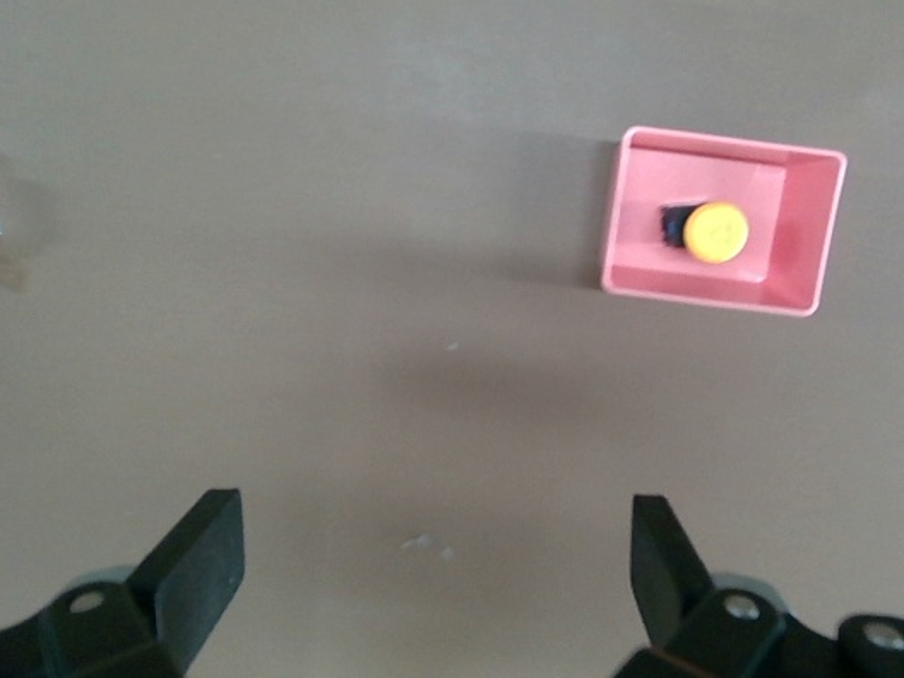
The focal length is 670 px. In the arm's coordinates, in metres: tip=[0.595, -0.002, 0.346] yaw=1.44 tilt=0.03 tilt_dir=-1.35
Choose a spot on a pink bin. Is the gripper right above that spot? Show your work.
Pink bin: at (800, 225)
Spot straight below the gripper: (479, 290)
Error right in the picture ≈ 0.227 m
Error up in the picture ≈ 0.051 m
Picture right, in the arm's axes = (cos(yaw), sin(yaw)) = (cos(1.44), sin(1.44)) = (0.130, 0.991)
Picture up, in the arm's axes = (-sin(yaw), cos(yaw)) = (-0.991, 0.130)
Move = error right × picture right + error up × picture up = 0.227 × (0.130, 0.991) + 0.051 × (-0.991, 0.130) = (-0.021, 0.232) m
Target = tip + move = (0.595, -0.002) + (-0.021, 0.232) = (0.574, 0.230) m
Length of the move = √((-0.021)² + 0.232²) = 0.233 m
Lined up (within 0.02 m)? 0.233 ≥ 0.02, so no
